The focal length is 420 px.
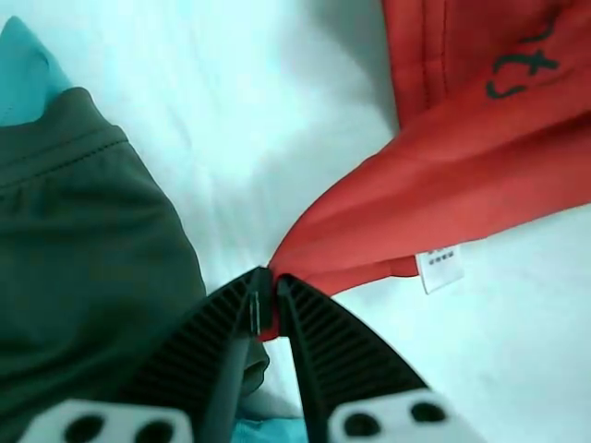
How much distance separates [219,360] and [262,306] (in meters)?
0.03

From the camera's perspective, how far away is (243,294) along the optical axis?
119 mm

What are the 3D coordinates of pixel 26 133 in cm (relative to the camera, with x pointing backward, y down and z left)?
(-15.4, -3.0, 9.5)

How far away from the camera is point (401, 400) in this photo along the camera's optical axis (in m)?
0.08

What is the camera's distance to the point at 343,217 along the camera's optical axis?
14.3 cm

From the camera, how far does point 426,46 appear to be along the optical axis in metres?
0.14

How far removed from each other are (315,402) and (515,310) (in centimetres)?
12.2

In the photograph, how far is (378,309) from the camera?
173 mm

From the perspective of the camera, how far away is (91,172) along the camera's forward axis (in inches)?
6.07

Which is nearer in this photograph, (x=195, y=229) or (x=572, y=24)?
(x=572, y=24)

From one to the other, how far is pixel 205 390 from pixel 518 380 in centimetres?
14.7

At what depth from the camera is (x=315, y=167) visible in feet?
0.54

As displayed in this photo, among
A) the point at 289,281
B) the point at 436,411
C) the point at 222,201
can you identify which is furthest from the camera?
the point at 222,201

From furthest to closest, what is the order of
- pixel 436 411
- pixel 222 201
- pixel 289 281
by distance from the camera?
1. pixel 222 201
2. pixel 289 281
3. pixel 436 411

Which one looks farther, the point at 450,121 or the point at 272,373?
the point at 272,373

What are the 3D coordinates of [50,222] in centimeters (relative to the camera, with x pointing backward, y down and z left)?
(-14.9, 0.2, 8.3)

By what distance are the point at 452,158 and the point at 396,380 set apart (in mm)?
85

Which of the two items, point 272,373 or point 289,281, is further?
point 272,373

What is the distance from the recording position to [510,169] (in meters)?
0.14

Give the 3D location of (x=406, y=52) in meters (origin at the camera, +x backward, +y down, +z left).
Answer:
(-0.145, -0.056, -0.042)

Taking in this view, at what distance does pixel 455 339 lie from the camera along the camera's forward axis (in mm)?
172

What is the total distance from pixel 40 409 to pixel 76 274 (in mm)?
49

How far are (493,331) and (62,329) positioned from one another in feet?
0.54
